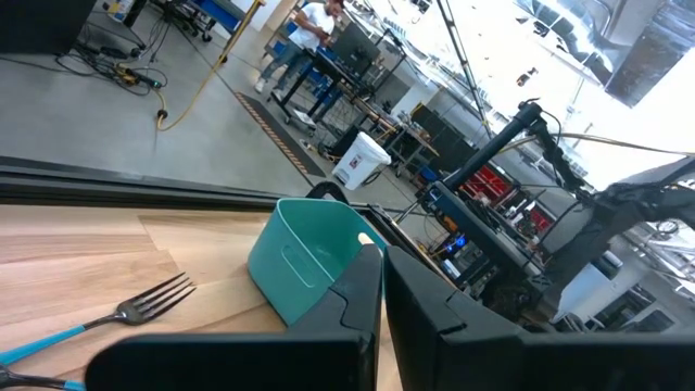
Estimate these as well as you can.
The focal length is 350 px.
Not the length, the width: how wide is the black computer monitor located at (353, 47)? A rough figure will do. Close to 20 inches.
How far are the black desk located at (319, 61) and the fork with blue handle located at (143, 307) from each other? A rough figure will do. I'd say 177 inches.
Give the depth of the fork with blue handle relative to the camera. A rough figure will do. Depth: 10 inches.
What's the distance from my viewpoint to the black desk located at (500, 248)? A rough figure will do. That's 34 inches.
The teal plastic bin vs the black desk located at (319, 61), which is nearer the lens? Looks like the teal plastic bin.
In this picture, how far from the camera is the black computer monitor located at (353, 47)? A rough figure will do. 164 inches, roughly.
